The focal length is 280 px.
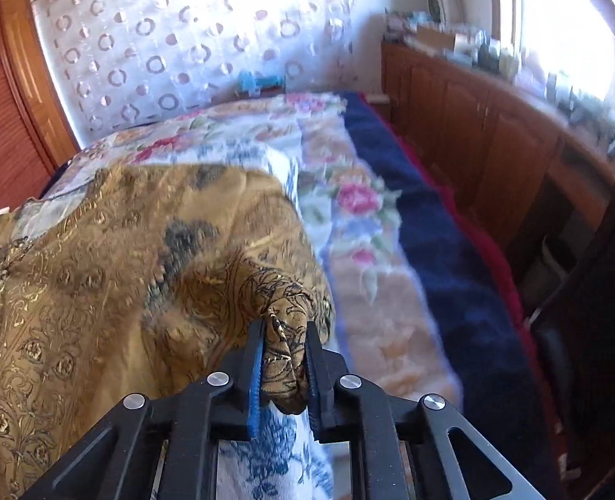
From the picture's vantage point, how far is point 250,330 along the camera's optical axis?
0.332 feet

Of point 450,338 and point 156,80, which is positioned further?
point 156,80

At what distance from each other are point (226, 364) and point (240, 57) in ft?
6.602

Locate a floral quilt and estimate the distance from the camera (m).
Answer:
[356, 210], 0.611 m

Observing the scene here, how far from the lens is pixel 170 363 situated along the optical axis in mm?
123

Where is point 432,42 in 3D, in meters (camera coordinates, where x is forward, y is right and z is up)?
(1.071, 0.717, 1.131)

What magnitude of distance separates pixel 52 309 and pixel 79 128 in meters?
2.370

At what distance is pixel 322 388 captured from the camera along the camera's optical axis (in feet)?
0.242

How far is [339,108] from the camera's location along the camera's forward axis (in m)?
1.058

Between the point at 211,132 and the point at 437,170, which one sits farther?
the point at 437,170

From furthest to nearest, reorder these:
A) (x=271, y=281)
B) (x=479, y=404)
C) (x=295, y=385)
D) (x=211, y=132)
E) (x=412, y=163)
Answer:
(x=211, y=132)
(x=412, y=163)
(x=479, y=404)
(x=271, y=281)
(x=295, y=385)

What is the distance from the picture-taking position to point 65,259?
0.597ft

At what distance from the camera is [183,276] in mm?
159

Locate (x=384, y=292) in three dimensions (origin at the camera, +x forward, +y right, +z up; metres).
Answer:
(0.462, 0.134, -0.073)

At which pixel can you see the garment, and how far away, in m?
[111, 273], 0.171 m

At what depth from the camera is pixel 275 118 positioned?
1016mm

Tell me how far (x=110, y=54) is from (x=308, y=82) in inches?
58.52

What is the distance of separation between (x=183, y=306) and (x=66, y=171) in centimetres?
138.5

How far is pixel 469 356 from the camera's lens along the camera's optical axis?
1.172ft
